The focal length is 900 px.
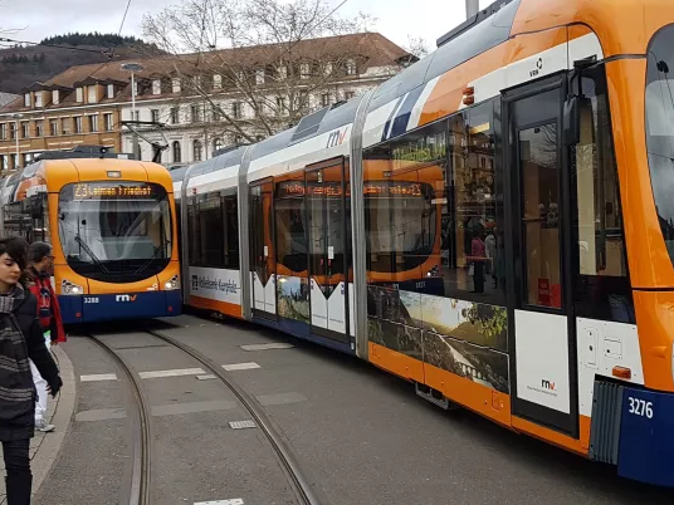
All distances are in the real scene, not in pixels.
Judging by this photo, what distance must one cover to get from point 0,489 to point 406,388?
4.52 metres

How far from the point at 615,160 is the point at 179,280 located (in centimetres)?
1238

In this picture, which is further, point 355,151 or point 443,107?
point 355,151

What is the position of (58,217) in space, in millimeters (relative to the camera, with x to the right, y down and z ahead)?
(-4672, -588, 15739)

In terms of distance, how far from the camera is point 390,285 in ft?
29.2

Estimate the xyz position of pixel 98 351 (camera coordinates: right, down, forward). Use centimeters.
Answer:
(-359, 150, 1412)

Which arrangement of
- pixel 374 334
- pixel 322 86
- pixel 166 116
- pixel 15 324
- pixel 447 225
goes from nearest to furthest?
pixel 15 324 → pixel 447 225 → pixel 374 334 → pixel 322 86 → pixel 166 116

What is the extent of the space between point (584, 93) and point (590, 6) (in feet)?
1.68

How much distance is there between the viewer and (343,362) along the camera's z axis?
1192cm

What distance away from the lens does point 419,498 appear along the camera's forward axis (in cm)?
573

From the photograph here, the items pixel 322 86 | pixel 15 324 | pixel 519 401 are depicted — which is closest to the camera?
pixel 15 324

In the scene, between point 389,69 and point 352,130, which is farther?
point 389,69

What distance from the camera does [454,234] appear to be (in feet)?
23.7

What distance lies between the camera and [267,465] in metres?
6.79

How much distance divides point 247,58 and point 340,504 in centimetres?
2943

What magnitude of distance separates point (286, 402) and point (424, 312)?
2064 mm

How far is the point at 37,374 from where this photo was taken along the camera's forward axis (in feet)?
28.3

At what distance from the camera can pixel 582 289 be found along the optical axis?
5316mm

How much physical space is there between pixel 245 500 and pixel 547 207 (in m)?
2.73

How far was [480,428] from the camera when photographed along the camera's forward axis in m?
7.64

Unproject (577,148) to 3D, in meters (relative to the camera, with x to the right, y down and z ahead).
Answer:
(1.46, -0.63, 5.31)

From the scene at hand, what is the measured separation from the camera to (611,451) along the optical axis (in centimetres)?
500

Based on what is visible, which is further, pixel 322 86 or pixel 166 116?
pixel 166 116
